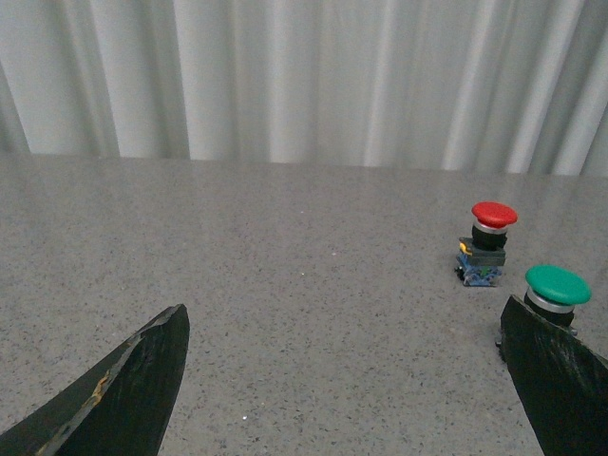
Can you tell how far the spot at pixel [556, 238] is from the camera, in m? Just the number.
0.456

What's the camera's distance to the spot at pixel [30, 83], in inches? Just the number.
24.2

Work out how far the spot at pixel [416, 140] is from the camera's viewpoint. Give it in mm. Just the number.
650

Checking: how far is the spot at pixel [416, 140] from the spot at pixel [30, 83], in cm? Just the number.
64.6

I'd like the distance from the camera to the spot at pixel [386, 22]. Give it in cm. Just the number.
55.4

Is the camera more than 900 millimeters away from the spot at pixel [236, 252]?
No

